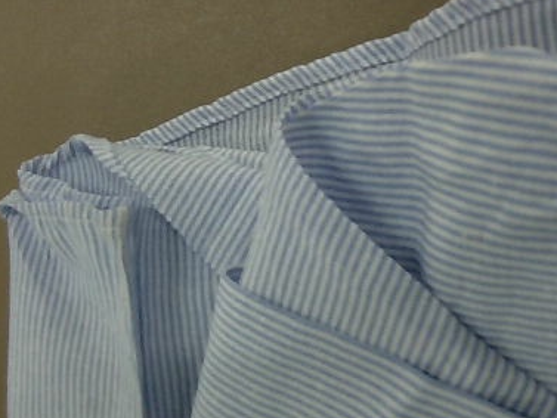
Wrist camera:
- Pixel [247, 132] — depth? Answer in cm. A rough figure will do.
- around 22 cm
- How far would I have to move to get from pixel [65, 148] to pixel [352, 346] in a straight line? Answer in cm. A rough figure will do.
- around 12 cm
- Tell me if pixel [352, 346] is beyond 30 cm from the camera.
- no
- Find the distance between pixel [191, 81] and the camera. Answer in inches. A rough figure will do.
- around 9 in
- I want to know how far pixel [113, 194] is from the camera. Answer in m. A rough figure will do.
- around 0.21 m
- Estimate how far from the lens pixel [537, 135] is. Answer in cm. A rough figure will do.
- around 12 cm
